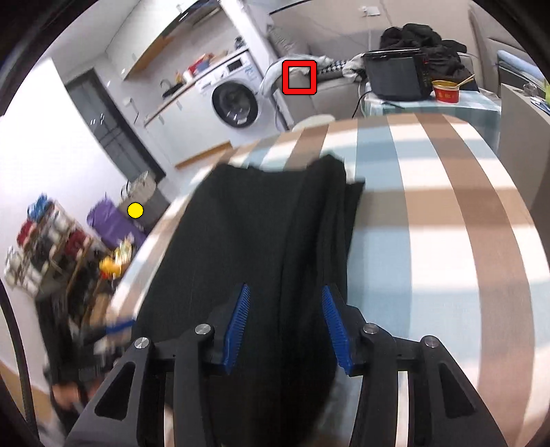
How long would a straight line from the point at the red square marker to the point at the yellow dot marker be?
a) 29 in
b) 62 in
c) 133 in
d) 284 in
b) 62 in
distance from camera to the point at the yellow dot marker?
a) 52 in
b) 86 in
a) 52 in
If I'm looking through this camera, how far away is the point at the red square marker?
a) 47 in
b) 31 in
a) 47 in
